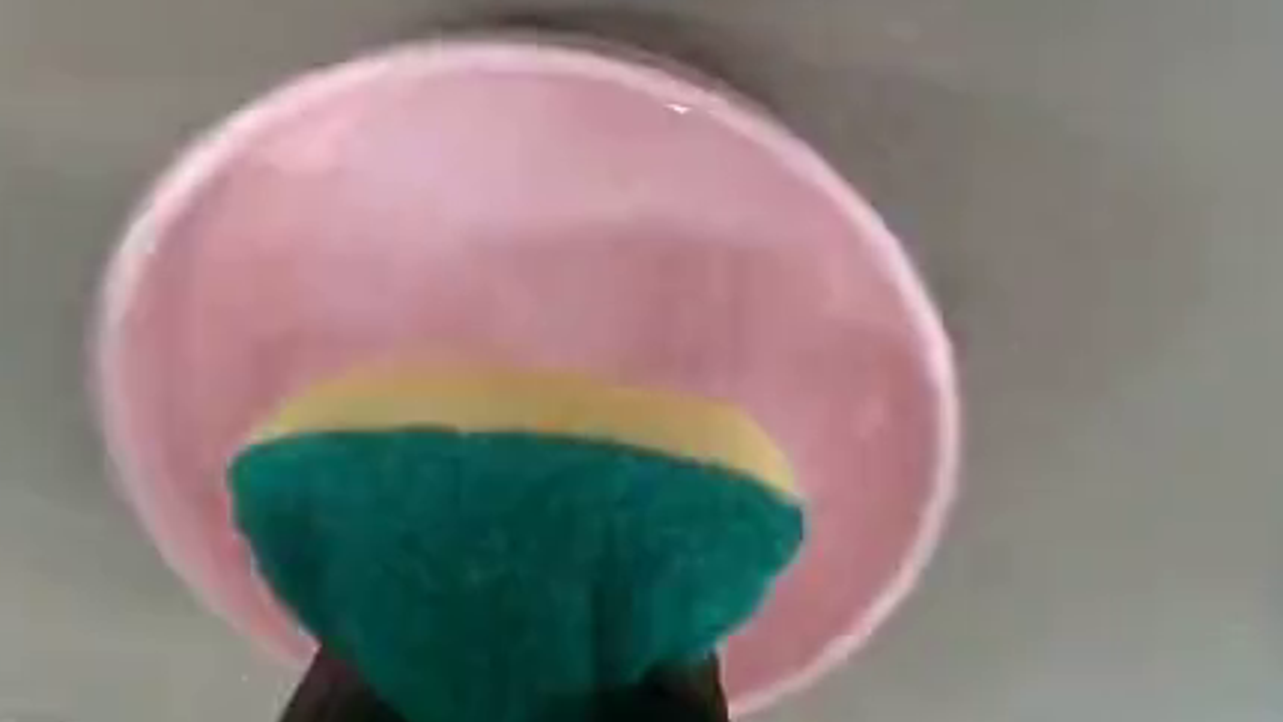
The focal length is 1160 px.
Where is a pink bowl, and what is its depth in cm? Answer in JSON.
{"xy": [481, 198], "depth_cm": 20.8}
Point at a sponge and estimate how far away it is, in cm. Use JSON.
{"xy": [508, 541], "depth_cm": 12.3}
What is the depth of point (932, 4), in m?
0.19
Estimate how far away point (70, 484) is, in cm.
26.5
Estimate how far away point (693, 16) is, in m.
0.20
